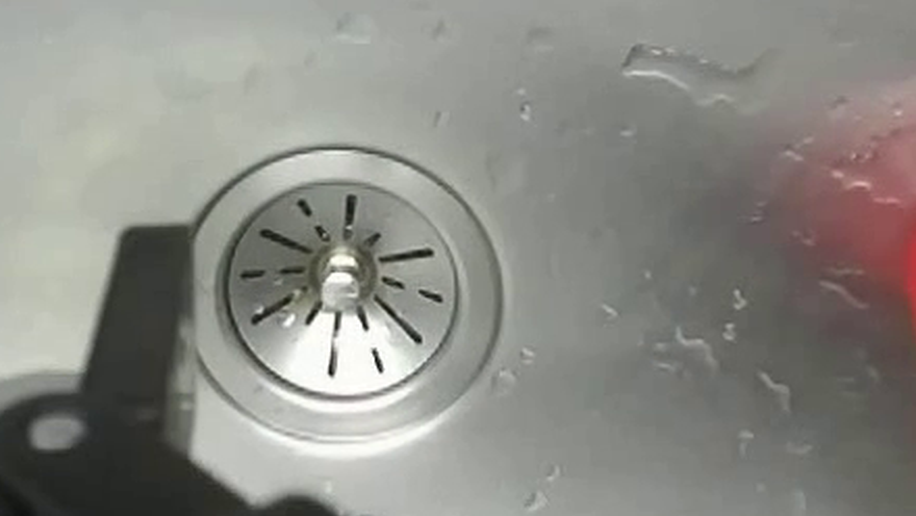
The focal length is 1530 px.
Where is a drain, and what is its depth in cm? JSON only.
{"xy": [342, 246], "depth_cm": 52.9}
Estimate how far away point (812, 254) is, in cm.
51.2
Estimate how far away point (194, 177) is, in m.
0.526
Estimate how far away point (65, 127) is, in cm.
52.4
